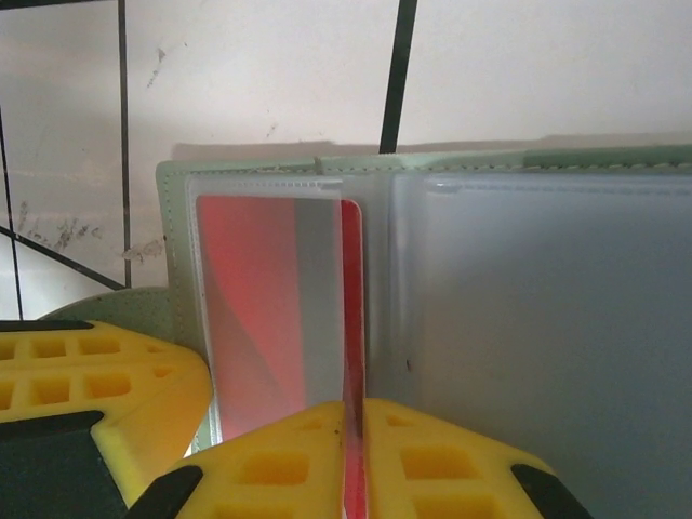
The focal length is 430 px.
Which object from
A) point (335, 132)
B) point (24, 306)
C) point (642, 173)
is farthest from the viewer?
point (24, 306)

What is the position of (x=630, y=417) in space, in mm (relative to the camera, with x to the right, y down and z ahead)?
(48, 26, 71)

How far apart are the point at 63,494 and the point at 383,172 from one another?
98 mm

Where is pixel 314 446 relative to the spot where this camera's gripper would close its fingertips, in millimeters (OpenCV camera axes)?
(-7, -5, -23)

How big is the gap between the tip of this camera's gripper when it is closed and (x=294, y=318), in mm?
30

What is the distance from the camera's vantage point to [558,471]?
0.261 feet

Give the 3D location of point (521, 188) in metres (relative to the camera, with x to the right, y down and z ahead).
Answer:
(0.031, -0.013, 0.075)

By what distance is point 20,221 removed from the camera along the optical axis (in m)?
0.20

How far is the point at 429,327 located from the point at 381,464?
32mm

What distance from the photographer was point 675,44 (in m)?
0.06

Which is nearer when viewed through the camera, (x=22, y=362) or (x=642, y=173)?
(x=642, y=173)

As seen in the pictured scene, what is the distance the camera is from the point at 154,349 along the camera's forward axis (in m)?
0.13

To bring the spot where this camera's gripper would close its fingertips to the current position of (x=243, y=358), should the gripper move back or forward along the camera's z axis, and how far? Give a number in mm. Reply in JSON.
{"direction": "forward", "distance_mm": 29}

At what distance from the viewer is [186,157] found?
0.417 feet

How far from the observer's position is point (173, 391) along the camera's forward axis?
0.11 meters

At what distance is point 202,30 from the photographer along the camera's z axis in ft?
0.38

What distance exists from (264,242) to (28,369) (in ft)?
0.22

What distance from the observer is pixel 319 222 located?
9.9 centimetres

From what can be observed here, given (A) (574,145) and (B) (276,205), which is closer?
(A) (574,145)

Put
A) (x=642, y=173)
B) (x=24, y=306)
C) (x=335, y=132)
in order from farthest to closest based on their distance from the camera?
(x=24, y=306) > (x=335, y=132) > (x=642, y=173)

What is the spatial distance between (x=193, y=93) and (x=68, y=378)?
3.26 inches

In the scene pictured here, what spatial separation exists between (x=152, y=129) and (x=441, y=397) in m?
0.12

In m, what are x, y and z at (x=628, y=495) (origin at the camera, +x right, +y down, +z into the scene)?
(0.049, 0.040, 0.073)

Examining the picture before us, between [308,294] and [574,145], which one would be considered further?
[308,294]

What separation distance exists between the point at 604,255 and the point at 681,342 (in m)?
0.02

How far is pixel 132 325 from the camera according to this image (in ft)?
0.49

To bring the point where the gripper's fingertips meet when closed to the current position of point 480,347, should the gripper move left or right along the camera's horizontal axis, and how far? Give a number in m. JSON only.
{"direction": "right", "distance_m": 0.024}
